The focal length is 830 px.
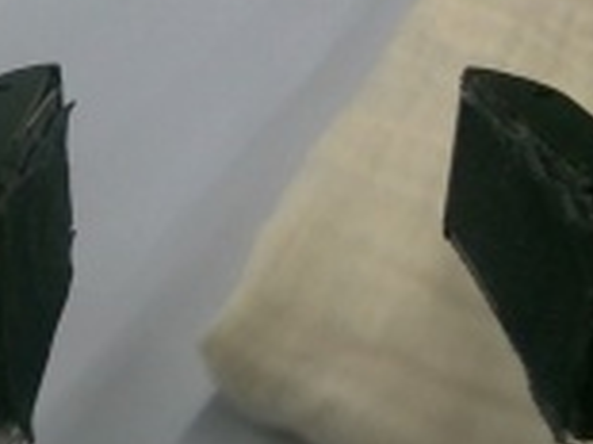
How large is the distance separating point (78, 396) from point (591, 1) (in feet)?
0.463

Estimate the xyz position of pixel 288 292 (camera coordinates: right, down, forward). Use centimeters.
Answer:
(-0.2, 1.2, 14.9)

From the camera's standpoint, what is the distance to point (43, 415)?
13.6cm

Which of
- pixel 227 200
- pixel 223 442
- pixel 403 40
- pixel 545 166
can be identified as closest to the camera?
pixel 545 166

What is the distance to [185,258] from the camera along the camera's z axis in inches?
6.05

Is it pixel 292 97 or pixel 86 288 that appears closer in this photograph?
pixel 86 288

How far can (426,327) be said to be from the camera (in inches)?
5.96

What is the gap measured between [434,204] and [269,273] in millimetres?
37

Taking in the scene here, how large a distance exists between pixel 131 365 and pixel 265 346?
23 millimetres

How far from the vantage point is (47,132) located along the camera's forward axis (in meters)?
0.092

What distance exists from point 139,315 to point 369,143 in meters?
0.058

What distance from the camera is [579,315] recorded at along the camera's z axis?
0.263ft

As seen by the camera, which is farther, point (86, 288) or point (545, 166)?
point (86, 288)

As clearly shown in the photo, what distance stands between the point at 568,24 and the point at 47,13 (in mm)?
116

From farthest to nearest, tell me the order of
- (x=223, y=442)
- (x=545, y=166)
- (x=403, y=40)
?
(x=403, y=40)
(x=223, y=442)
(x=545, y=166)

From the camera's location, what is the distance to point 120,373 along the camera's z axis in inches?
5.56

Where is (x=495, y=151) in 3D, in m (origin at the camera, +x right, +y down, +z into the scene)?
(0.022, -0.008, 0.095)

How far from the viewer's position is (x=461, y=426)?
144 mm

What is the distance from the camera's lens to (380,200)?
16.3 centimetres

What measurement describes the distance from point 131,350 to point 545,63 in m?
0.108

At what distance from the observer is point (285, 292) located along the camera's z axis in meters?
0.149

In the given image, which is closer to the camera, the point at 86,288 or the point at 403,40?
the point at 86,288

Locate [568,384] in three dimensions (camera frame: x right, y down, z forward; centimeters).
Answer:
(2.5, 1.5, 8.2)
